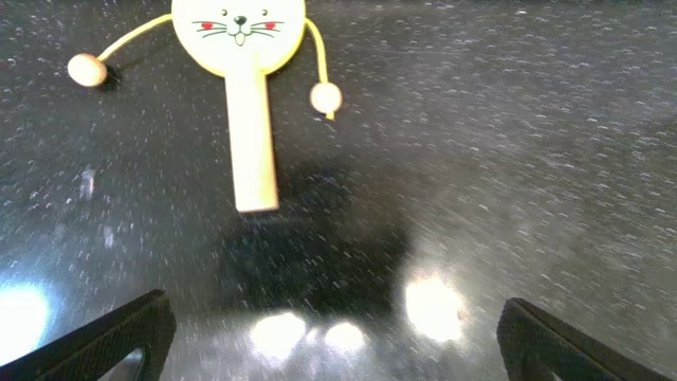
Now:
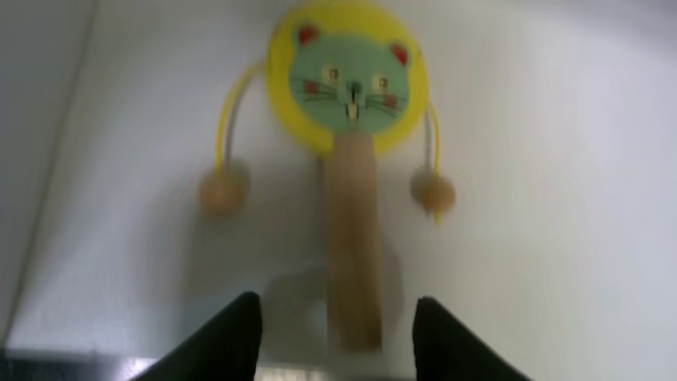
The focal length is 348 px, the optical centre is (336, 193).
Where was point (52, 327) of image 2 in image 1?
out of view
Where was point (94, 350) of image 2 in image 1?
out of view
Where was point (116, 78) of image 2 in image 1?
out of view
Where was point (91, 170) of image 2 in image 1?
out of view
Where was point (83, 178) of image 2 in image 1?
out of view
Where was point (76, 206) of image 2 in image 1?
out of view
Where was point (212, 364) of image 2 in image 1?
on the gripper
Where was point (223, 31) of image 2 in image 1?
out of view
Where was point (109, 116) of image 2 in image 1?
out of view
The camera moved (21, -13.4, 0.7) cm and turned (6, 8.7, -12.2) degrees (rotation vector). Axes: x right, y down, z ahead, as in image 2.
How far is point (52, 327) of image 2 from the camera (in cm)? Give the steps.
Same point in image 1: out of view, so can't triangulate
Estimated depth ~ 8.8 cm
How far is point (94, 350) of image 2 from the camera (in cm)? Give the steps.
Same point in image 1: out of view, so can't triangulate
Estimated depth ~ 9.0 cm
